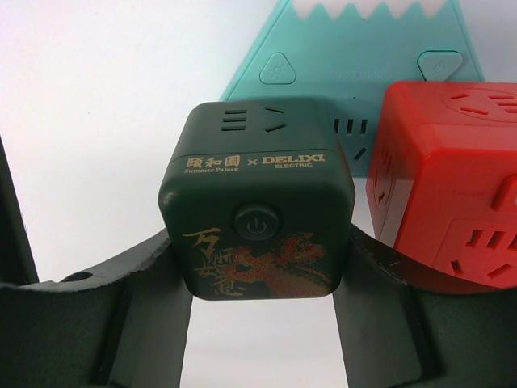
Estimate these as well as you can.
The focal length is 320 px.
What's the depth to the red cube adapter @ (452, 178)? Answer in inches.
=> Somewhere near 3.5 in.
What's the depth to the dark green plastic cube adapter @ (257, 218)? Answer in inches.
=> Somewhere near 3.5 in.
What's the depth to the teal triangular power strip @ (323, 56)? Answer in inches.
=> Somewhere near 5.3 in.
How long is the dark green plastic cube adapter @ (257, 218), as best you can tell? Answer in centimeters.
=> It's 7.8 cm long.
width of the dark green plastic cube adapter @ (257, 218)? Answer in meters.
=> It's about 0.055 m across.
